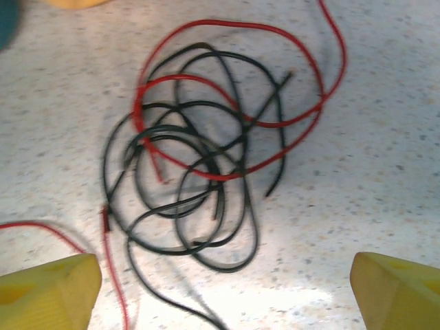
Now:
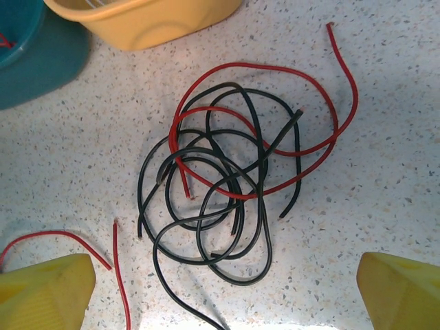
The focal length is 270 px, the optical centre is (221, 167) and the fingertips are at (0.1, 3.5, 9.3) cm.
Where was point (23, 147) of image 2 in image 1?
out of view
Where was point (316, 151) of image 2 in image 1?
[301, 120]
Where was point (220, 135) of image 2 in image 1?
[192, 107]
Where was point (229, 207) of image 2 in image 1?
[208, 189]
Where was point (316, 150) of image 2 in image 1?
[301, 119]
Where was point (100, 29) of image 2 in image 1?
out of view
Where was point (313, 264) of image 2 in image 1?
[303, 243]
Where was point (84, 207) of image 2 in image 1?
[39, 202]
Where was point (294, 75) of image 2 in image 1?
[272, 33]
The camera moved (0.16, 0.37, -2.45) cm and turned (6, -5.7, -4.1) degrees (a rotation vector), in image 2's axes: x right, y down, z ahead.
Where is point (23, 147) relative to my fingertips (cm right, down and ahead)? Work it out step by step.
In image 1: out of view, so can't triangulate
Estimated depth ~ 26.5 cm
Right of the camera ~ -19.7 cm
Down from the camera ~ -2.0 cm
From the fingertips = (right, down, depth) - fingertips = (-19.7, -2.0, 26.5) - (0.1, 3.5, 9.3) = (-19.8, -5.5, 17.2) cm
Between the fingers? no
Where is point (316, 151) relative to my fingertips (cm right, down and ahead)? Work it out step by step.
In image 1: (301, 120)
Lens distortion: small
Corrected for the turn = (301, 120) rotated by (-6, 5.7, 4.1) degrees = (332, 154)
Parallax in x = 332 - 316 = 16 px
Pixels from centre = 332 - 221 = 111 px
Depth = (focal length * move right - pixels from centre * move ahead) / parallax = (270 * 0.16 - 111 * (-2.45)) / 16 = (43.2 - (-271.95)) / 16 = 315.15 / 16 = 19.7 cm
Right of the camera = (x - centre x) * depth / focal length = (316 - 221) * 19.7 / 270 = 6.9 cm
Down from the camera = (y - centre y) * depth / focal length = (151 - 167) * 19.7 / 270 = -1.2 cm
From the fingertips = (right, down, depth) - fingertips = (6.9, -1.2, 19.7) - (0.1, 3.5, 9.3) = (6.8, -4.7, 10.4) cm
Between the fingers? no
